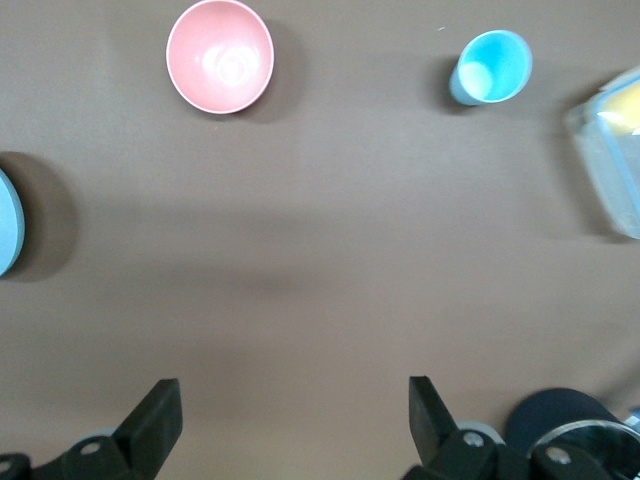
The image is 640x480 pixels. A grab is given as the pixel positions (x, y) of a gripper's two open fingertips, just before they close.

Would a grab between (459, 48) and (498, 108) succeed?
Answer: Yes

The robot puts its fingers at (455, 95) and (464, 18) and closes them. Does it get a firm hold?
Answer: No

